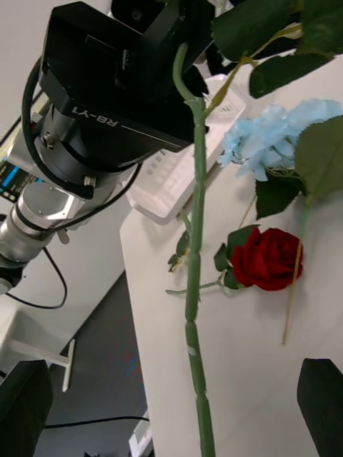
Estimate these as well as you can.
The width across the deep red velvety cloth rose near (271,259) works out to 7.1 centimetres.
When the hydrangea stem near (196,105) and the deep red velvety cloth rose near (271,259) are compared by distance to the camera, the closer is the hydrangea stem.
